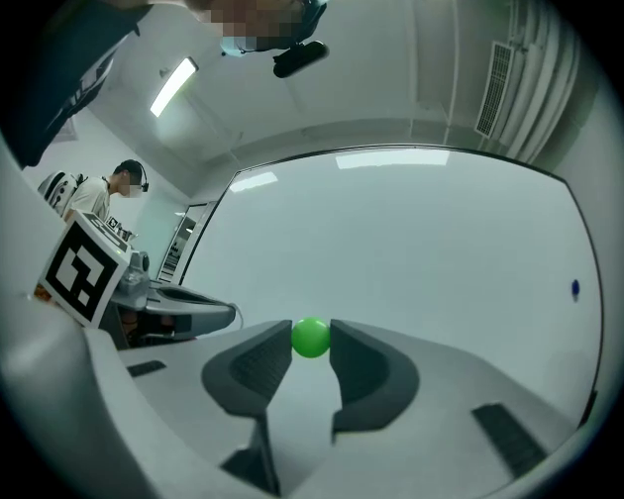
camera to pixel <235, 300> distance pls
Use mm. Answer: 282 millimetres.
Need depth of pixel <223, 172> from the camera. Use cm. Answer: 258.4 centimetres.
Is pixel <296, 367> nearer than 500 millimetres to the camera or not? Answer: Yes.
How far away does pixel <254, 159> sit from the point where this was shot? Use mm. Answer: 2316 millimetres.
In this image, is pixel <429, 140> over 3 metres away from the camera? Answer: No.
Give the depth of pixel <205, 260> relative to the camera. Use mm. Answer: 374 millimetres.
